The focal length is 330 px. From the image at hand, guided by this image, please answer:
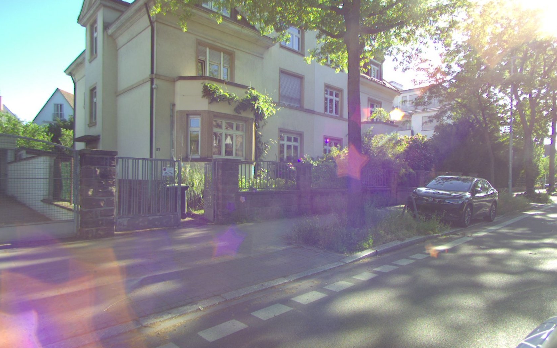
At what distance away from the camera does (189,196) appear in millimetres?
11539

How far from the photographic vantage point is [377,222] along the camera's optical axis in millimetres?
8332

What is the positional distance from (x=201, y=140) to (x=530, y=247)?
1074 cm

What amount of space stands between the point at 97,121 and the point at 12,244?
11248 millimetres

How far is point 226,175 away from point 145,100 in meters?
6.59

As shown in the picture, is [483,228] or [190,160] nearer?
[483,228]

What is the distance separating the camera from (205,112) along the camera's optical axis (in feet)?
43.4

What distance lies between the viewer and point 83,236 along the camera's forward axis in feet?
22.1

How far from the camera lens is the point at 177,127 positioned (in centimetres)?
1331

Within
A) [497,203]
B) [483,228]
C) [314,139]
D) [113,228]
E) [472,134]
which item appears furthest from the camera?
[472,134]

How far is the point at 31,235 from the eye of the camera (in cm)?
620

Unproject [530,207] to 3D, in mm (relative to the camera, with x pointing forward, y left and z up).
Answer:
(18231, -13457, -1751)

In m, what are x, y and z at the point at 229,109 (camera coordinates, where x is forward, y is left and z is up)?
(14.00, 2.09, 2.62)

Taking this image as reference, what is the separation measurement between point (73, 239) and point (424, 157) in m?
22.9

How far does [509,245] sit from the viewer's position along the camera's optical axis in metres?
7.80

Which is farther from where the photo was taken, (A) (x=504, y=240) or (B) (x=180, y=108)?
(B) (x=180, y=108)

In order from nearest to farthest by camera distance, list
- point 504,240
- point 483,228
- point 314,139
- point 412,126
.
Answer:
point 504,240 < point 483,228 < point 314,139 < point 412,126

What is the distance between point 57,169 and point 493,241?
11.9 metres

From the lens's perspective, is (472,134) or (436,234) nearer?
(436,234)

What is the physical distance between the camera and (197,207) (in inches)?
448

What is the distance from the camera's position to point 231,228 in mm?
8309

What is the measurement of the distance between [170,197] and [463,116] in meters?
33.4

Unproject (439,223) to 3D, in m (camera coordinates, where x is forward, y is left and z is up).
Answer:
(9.80, -4.67, -1.39)
